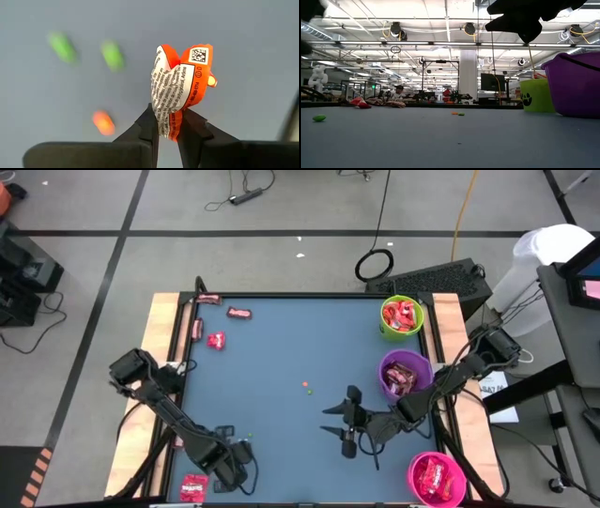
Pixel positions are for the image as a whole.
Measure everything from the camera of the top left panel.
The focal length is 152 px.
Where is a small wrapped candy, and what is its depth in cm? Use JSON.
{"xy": [180, 84], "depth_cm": 6.7}
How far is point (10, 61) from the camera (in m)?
0.115
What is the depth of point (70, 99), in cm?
12.6
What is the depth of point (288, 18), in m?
0.117
